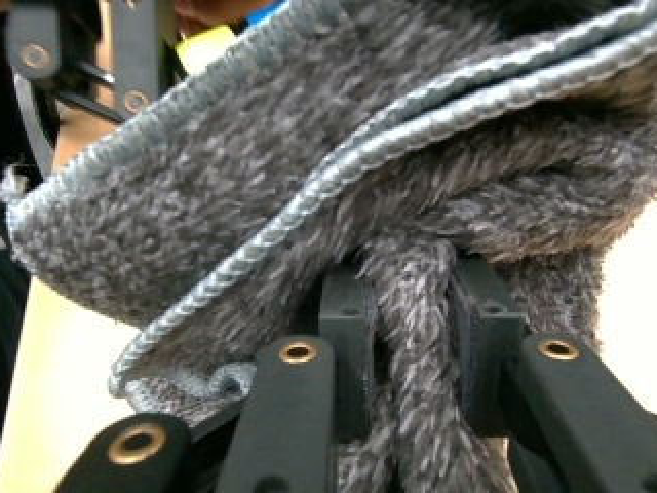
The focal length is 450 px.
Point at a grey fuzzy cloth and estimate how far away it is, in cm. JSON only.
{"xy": [403, 132], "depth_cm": 7.0}
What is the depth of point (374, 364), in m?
0.08
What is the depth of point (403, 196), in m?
0.08
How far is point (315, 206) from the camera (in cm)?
7.7
